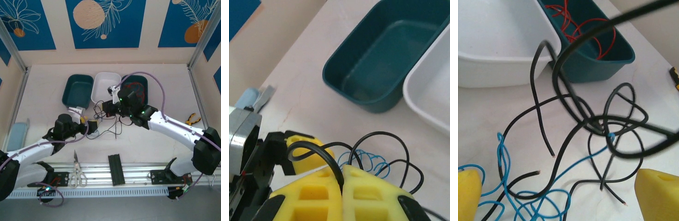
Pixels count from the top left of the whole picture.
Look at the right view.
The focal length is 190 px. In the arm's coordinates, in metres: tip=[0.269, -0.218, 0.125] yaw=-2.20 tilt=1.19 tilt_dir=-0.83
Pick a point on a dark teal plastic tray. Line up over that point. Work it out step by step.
Dark teal plastic tray: at (614, 56)
Going straight down, the gripper lands at: (505, 217)
Error right in the picture ~ 0.164 m
Error up in the picture ~ 0.288 m
Picture right, in the arm's axes = (cos(yaw), sin(yaw)) = (cos(-2.20), sin(-2.20)) = (-0.589, -0.808)
Picture up, in the arm's axes = (-sin(yaw), cos(yaw)) = (0.808, -0.589)
Move = error right * picture right + error up * picture up = 0.164 * (-0.589, -0.808) + 0.288 * (0.808, -0.589) = (0.136, -0.302) m
Goal = tip + move = (0.269, -0.218) + (0.136, -0.302) = (0.405, -0.520) m
Length of the move = sqrt(0.136**2 + (-0.302)**2) = 0.331 m
Lined up before the move (within 0.02 m)? 0.331 >= 0.02, so no
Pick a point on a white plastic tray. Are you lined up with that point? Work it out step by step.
White plastic tray: at (477, 66)
Going straight down, the gripper lands at: (505, 217)
Error right in the picture ~ -0.061 m
Error up in the picture ~ 0.121 m
Picture right, in the arm's axes = (cos(yaw), sin(yaw)) = (cos(-2.20), sin(-2.20)) = (-0.589, -0.808)
Picture up, in the arm's axes = (-sin(yaw), cos(yaw)) = (0.808, -0.589)
Move = error right * picture right + error up * picture up = -0.061 * (-0.589, -0.808) + 0.121 * (0.808, -0.589) = (0.134, -0.022) m
Goal = tip + move = (0.269, -0.218) + (0.134, -0.022) = (0.403, -0.240) m
Length of the move = sqrt(0.134**2 + (-0.022)**2) = 0.136 m
Lined up (within 0.02 m)? 0.136 >= 0.02, so no
